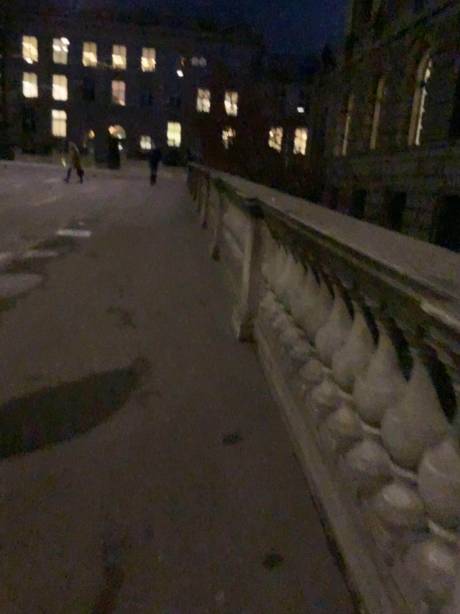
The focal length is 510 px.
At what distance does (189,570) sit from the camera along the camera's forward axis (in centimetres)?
165

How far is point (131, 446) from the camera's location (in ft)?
7.77

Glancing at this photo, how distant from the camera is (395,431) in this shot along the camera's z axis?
4.98 ft

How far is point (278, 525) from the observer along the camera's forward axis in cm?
189

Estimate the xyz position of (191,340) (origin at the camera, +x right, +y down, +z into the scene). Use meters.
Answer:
(-0.27, 0.30, 3.76)

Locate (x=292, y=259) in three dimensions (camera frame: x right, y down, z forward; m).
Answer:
(0.37, -0.24, 2.98)

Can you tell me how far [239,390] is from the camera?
118 inches

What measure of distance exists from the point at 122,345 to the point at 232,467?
1607 millimetres

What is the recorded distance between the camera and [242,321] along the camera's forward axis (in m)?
3.84

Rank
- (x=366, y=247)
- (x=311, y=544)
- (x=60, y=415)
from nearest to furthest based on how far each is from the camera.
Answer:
1. (x=366, y=247)
2. (x=311, y=544)
3. (x=60, y=415)

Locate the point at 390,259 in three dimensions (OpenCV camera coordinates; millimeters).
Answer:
(420, -107, 1336)

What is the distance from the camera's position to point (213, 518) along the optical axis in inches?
75.6

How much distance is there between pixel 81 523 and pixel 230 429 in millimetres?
905

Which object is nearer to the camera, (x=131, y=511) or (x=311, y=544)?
(x=311, y=544)

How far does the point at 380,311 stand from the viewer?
162 cm

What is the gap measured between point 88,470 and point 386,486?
48.1 inches

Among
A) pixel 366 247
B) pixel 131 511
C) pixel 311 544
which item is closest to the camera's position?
pixel 366 247

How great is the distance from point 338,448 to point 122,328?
236cm

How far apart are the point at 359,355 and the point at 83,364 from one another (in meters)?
1.97

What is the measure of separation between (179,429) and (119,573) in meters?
0.95

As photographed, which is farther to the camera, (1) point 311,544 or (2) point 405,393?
(1) point 311,544

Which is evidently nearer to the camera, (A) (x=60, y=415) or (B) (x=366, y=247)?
(B) (x=366, y=247)

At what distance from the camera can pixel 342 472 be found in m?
1.84
